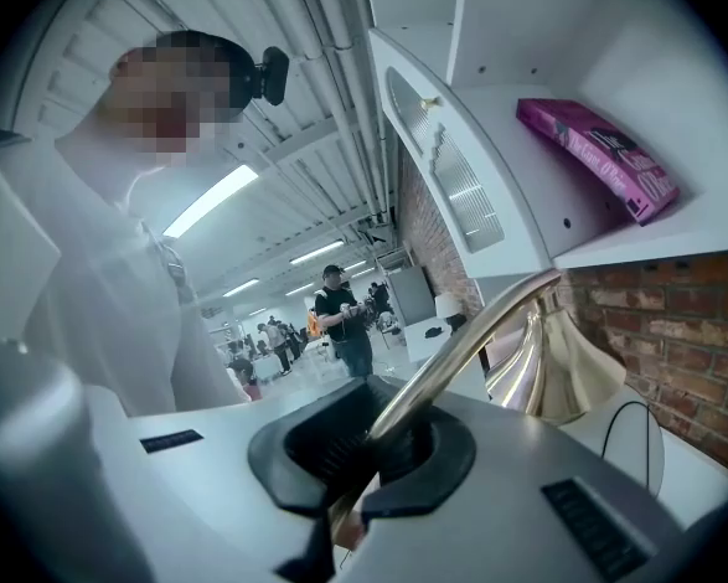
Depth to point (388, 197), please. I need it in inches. roughly 92.7 in
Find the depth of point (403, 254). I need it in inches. roughly 134.7 in
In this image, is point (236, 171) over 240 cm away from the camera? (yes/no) no
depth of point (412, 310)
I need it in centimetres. roughly 263.7 cm
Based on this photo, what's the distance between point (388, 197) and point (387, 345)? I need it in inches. roughly 126.0 in
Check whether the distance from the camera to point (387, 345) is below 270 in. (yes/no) yes
